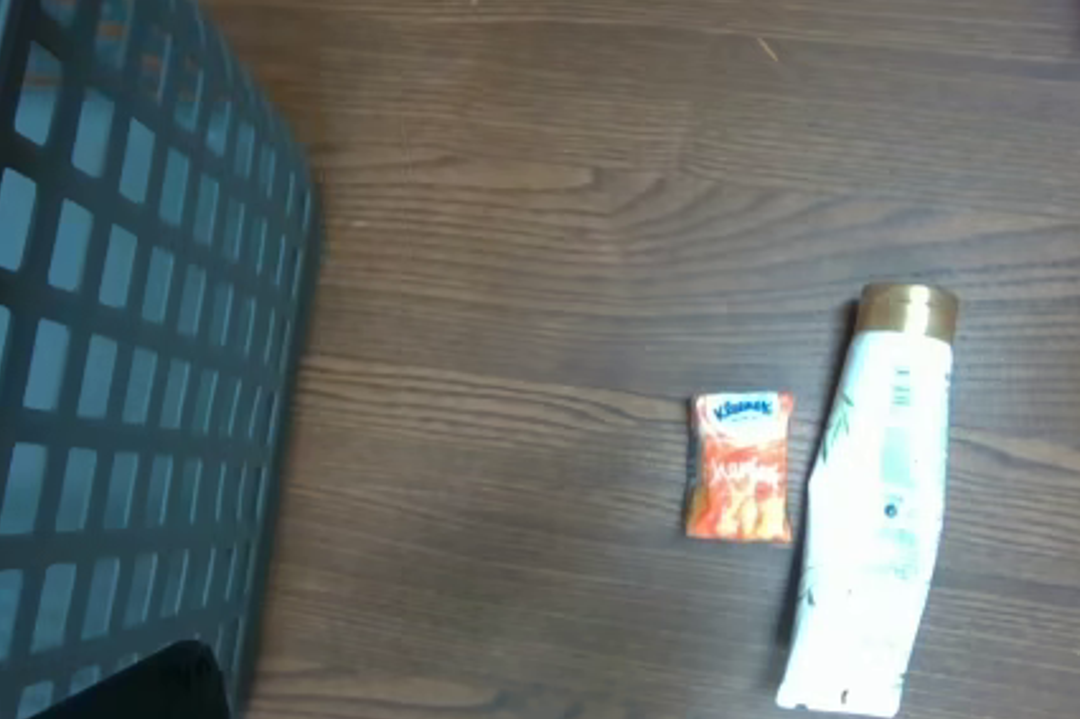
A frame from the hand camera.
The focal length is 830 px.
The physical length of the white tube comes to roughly 20.9 cm.
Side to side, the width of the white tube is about 6.3 cm.
